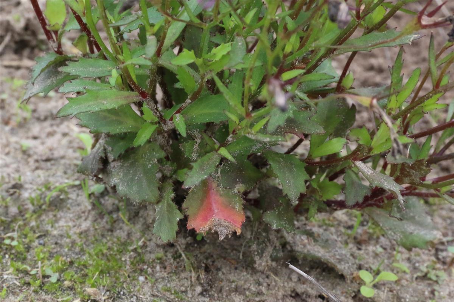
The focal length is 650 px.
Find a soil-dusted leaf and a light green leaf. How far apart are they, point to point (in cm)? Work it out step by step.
Soil-dusted leaf: at (375, 40), depth ~ 30.1 cm
Light green leaf: at (97, 101), depth ~ 29.3 cm
Offset in the image plane ~ 13.1 cm
Depth offset = 30.1 - 29.3 = 0.8 cm
Straight-line distance = sqrt(offset in the image plane**2 + depth offset**2) = sqrt(13.1**2 + 0.8**2) = 13.1 cm
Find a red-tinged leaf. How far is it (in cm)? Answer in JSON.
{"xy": [213, 209], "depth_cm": 31.4}
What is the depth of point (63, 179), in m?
0.439
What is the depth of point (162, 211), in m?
0.330
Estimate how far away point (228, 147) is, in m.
0.316
